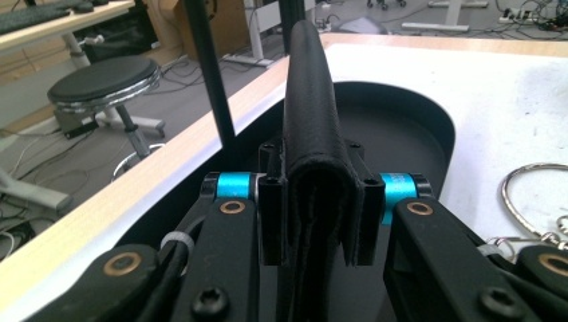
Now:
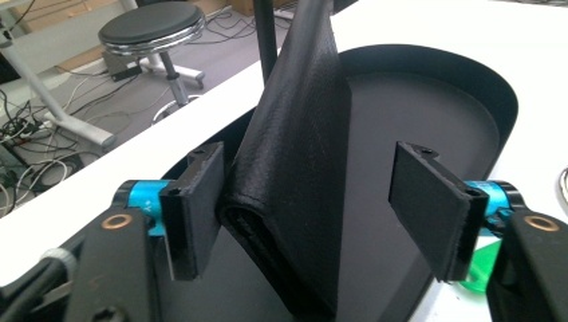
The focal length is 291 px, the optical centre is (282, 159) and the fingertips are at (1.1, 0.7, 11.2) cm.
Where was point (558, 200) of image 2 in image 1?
[503, 212]
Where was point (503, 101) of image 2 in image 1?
[442, 126]
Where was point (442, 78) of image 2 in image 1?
[389, 110]
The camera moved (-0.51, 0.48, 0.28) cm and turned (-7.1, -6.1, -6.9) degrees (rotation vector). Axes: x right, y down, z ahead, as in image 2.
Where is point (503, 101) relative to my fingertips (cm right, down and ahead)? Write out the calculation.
In image 1: (442, 126)
Lens distortion: small
Corrected for the turn = (442, 126) rotated by (7.1, 6.1, 6.9) degrees = (494, 109)
Disparity in x = 494 - 503 = -9 px, too small to triangulate
Estimated depth ≈ 21.5 cm
Right of the camera ≈ 16.5 cm
Down from the camera ≈ -4.4 cm
From the fingertips = (right, down, depth) - fingertips = (16.5, -4.4, 21.5) - (1.1, 0.7, 11.2) = (15.4, -5.1, 10.3) cm
Between the fingers? no
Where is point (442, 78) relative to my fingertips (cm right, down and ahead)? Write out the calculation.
In image 1: (389, 110)
Lens distortion: small
Corrected for the turn = (389, 110) rotated by (7.1, 6.1, 6.9) degrees = (437, 85)
Disparity in y = 85 - 78 = 7 px, too small to triangulate
Estimated depth ≈ 26.1 cm
Right of the camera ≈ 14.5 cm
Down from the camera ≈ -7.4 cm
From the fingertips = (right, down, depth) - fingertips = (14.5, -7.4, 26.1) - (1.1, 0.7, 11.2) = (13.4, -8.1, 14.9) cm
Between the fingers? no
